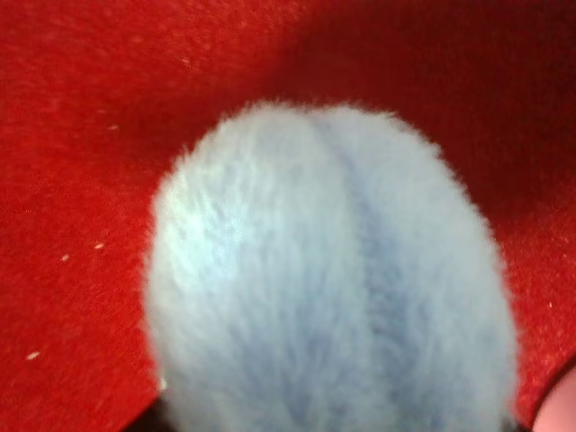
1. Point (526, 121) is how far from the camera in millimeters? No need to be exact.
149 mm
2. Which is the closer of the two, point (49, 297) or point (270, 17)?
Point (270, 17)
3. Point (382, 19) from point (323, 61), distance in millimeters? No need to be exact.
18 mm
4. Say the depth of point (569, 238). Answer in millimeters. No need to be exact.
163 mm
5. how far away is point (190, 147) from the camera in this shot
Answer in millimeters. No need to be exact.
152 mm
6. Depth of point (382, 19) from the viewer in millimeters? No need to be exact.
139 mm
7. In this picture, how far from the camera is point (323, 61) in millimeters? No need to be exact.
143 mm
